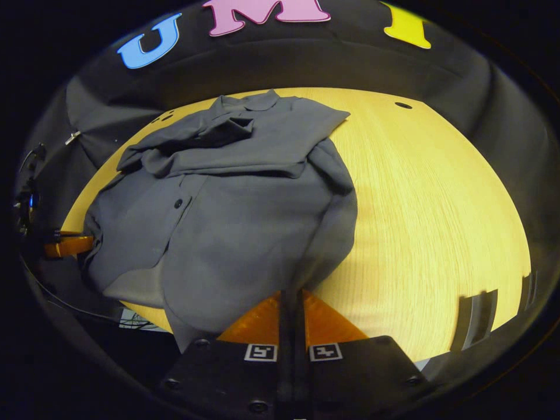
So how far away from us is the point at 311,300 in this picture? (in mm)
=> around 117 mm
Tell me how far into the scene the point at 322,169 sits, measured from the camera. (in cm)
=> around 21.0 cm
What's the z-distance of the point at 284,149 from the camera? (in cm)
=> around 23.0 cm
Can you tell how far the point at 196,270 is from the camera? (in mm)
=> around 156 mm
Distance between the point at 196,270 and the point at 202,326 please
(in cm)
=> around 6.1 cm
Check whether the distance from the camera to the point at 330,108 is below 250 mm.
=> no
